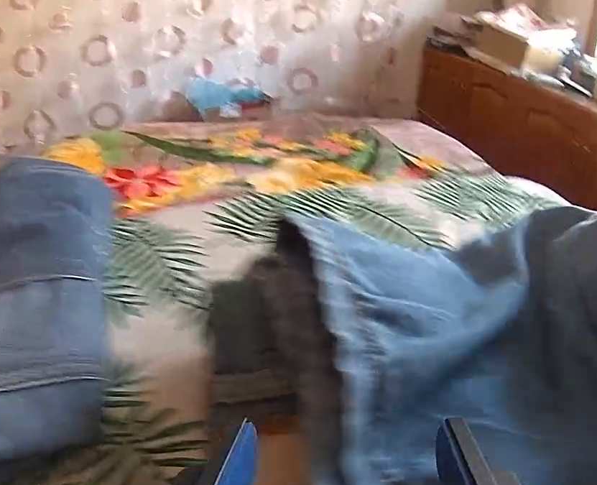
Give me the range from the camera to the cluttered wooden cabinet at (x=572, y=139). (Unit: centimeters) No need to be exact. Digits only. 131
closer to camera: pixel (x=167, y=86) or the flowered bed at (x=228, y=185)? flowered bed at (x=228, y=185)
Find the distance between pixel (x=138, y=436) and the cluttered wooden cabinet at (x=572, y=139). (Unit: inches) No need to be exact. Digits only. 62
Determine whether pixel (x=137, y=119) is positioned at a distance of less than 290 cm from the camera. yep
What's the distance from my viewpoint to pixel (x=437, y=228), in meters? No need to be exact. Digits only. 0.39
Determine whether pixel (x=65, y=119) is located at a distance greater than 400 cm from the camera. nope
